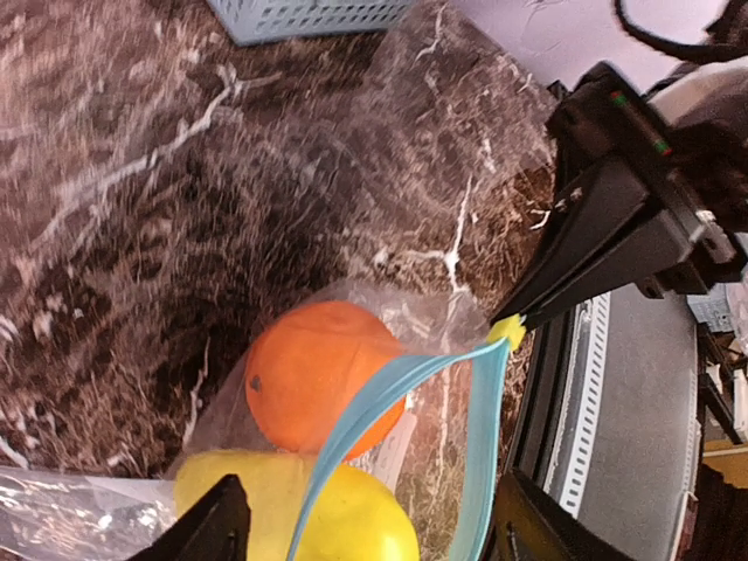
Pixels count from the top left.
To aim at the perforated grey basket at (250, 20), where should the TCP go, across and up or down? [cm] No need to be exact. left by 9 and up by 17
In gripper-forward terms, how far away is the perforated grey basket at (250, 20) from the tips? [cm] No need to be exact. 25
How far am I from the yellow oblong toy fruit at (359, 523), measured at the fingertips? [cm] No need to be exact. 4
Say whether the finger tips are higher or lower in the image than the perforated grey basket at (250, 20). lower
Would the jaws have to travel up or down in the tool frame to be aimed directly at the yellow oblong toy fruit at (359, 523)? down
